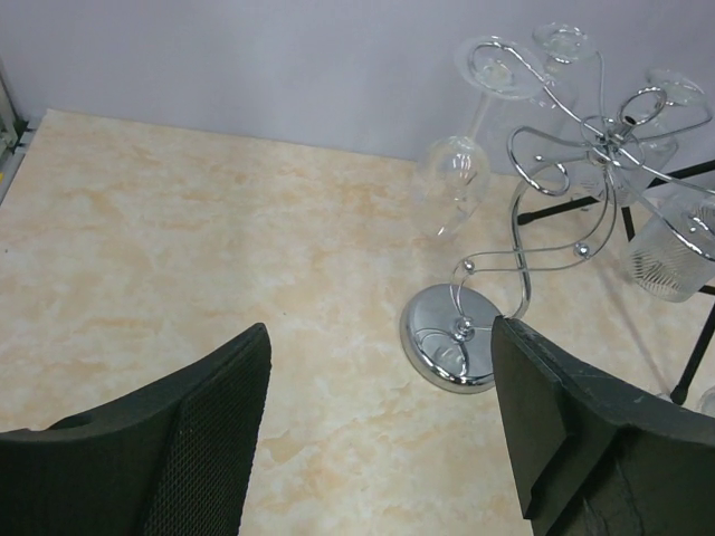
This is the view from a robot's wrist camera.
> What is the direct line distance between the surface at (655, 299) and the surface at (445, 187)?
20.4 inches
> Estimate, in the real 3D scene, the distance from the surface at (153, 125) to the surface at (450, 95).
17.1 inches
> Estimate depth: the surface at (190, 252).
23.5 inches
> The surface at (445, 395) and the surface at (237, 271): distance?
11.4 inches
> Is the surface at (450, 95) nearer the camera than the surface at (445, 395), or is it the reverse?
The surface at (445, 395)
